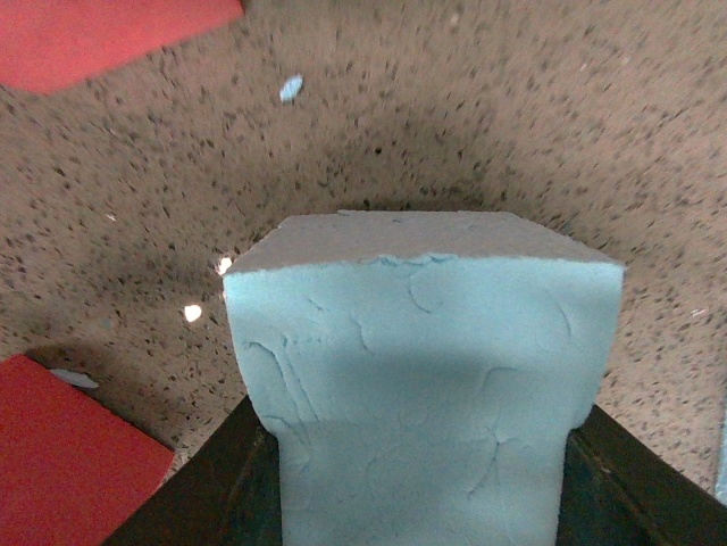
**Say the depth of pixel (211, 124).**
approx. 12.6 cm

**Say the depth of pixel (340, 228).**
approx. 9.5 cm

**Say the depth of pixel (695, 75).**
approx. 13.3 cm

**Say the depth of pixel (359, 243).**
approx. 7.7 cm

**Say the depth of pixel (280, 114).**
approx. 12.6 cm

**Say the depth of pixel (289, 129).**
approx. 12.7 cm

